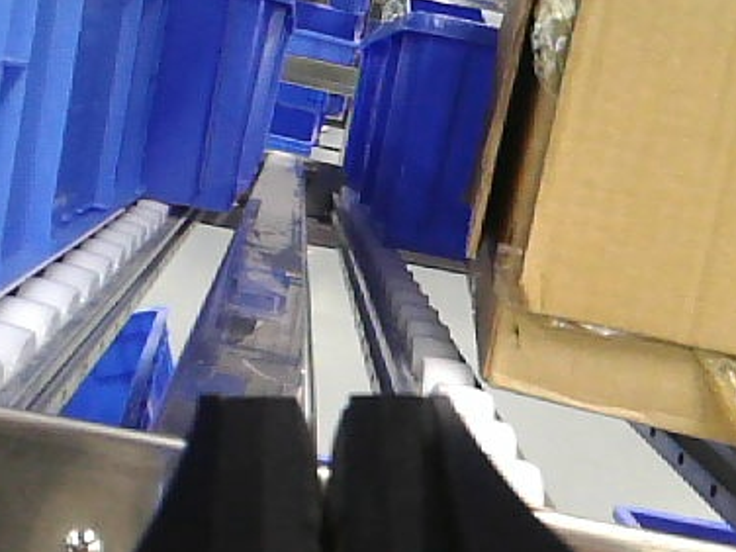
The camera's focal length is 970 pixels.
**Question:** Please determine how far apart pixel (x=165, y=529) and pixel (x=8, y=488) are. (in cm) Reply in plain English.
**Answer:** I get 12.7 centimetres.

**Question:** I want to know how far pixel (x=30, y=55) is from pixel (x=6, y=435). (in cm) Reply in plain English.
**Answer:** My estimate is 18.4 centimetres.

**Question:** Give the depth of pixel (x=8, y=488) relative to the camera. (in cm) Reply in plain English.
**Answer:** Maybe 20.1 centimetres.

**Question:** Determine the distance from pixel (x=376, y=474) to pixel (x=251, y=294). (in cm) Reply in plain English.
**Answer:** About 27.1 centimetres apart.

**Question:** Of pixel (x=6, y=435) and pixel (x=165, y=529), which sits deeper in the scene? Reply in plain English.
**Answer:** Pixel (x=6, y=435) is farther.

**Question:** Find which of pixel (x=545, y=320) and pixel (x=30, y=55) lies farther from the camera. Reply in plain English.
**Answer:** I'd go with pixel (x=545, y=320).

